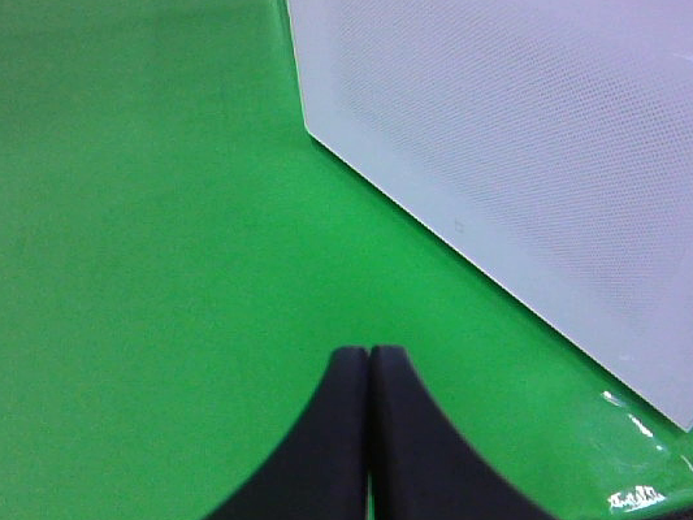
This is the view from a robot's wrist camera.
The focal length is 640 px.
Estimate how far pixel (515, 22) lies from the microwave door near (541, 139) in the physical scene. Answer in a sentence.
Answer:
As the crow flies, the microwave door near (541, 139) to pixel (515, 22) is 2.4 in.
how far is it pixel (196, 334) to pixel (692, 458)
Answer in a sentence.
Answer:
Measured point to point, pixel (196, 334) and pixel (692, 458) are 11.9 in apart.
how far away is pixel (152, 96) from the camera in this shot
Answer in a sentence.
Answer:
Pixel (152, 96) appears at a camera distance of 23.6 in.
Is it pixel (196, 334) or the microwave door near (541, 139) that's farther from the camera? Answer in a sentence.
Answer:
In this photo, of pixel (196, 334) and the microwave door near (541, 139), the more distant one is pixel (196, 334).
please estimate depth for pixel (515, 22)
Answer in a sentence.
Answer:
The distance between the lens and pixel (515, 22) is 11.6 in.
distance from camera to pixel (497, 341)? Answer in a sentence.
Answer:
Pixel (497, 341) lies at roughly 16.1 in from the camera.
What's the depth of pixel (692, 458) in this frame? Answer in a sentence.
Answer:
The estimated depth of pixel (692, 458) from the camera is 14.0 in.
